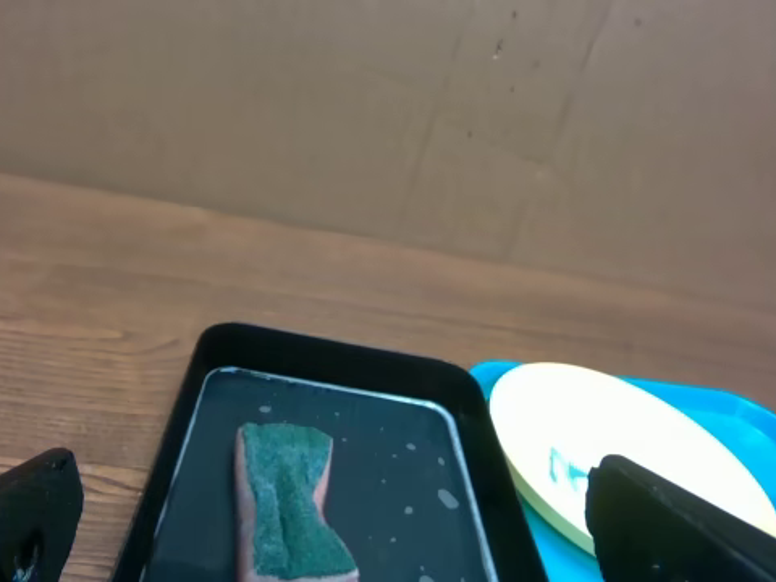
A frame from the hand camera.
> Gripper needs to face the sponge at (288, 501). What's the shift across and up/down? Report lengths in mm. Roughly is fine. Format: JSON Count right and up as positive.
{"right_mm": -23, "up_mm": -130}
> What's the approach distance from the fingertips to the sponge at (288, 501)? Report lengths in mm. Roughly is fine. Format: JSON
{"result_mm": 112}
